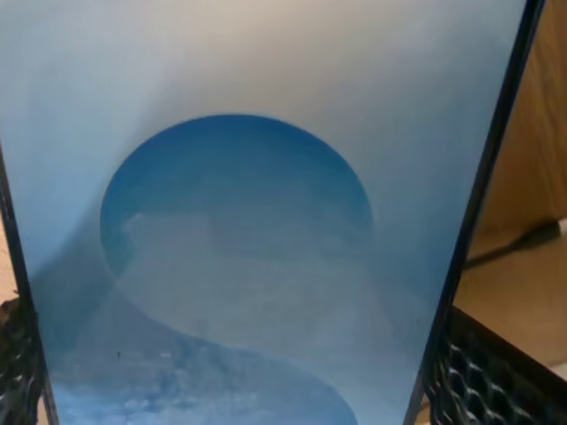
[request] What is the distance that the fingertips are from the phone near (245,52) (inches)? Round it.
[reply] 2 in
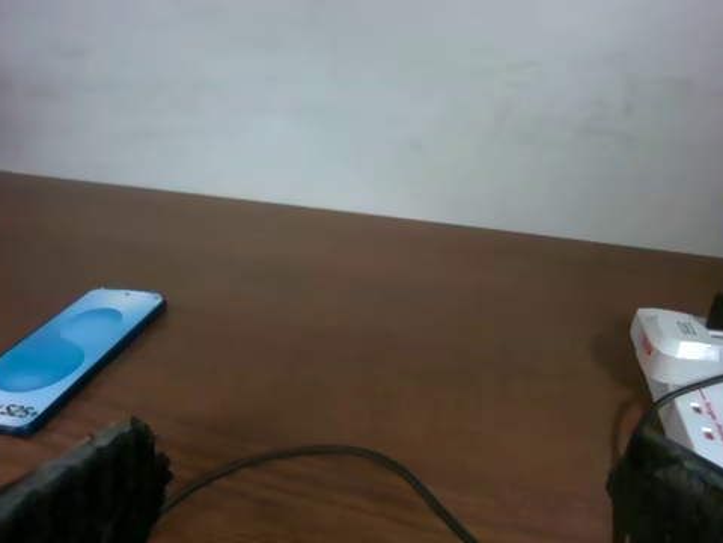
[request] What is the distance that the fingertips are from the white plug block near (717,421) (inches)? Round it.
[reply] 12 in
